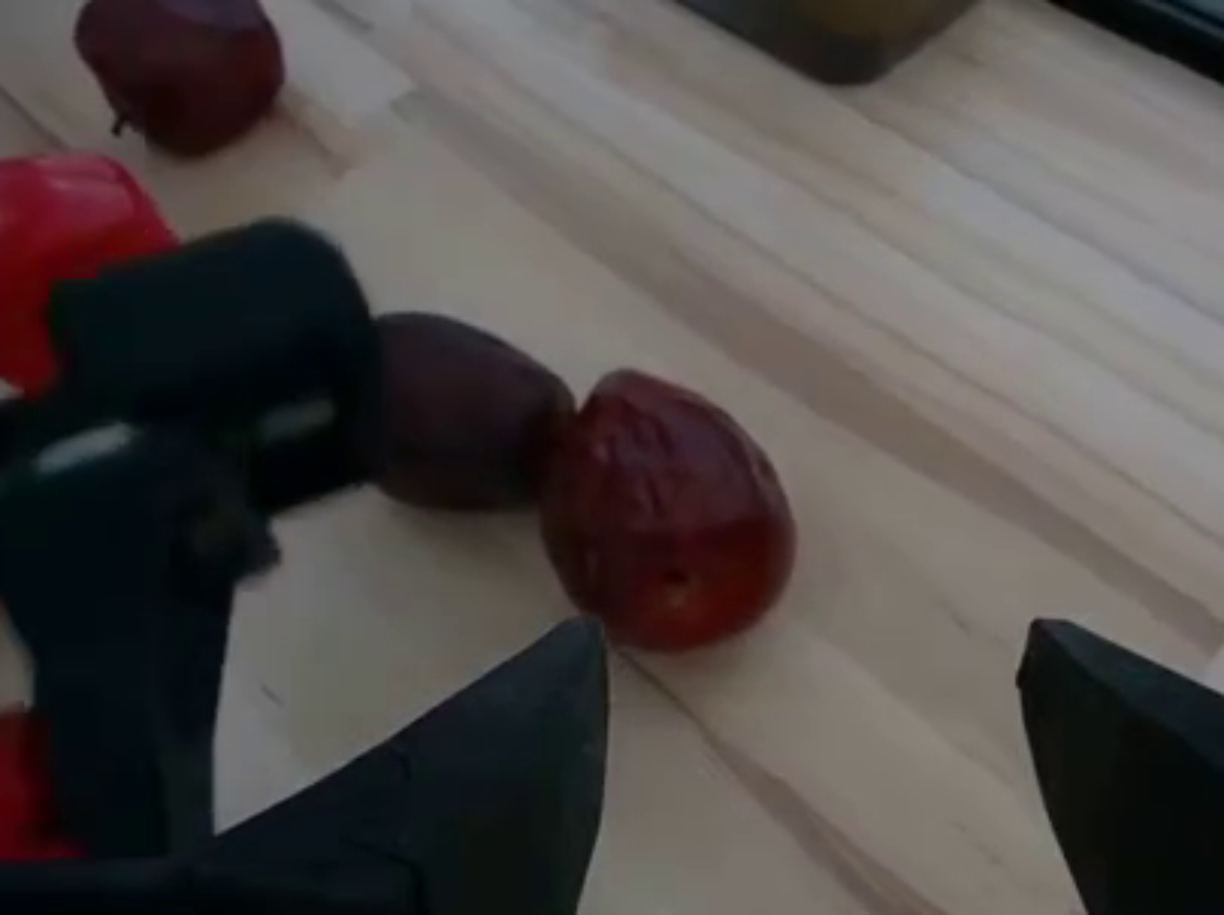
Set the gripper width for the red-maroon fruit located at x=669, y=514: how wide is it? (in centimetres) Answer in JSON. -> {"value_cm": 7.7}
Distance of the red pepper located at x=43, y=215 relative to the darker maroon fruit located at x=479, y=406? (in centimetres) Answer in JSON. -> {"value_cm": 17.1}
